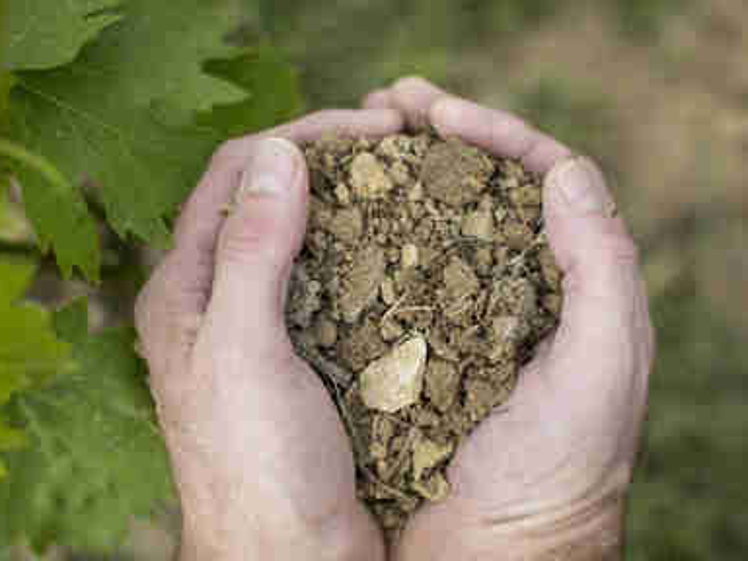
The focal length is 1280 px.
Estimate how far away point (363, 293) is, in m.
0.40
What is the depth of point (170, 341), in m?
0.41
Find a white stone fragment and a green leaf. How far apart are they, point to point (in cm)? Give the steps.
White stone fragment: at (396, 376), depth: about 39.5 cm
Green leaf: at (84, 448), depth: about 40.5 cm
Gap in the image plane: about 10.1 cm
Depth gap = 40.5 - 39.5 = 1.0 cm
Total distance = sqrt(gap in the image plane^2 + depth gap^2) = sqrt(10.1^2 + 1.0^2) = 10.1 cm
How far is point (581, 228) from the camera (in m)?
0.40
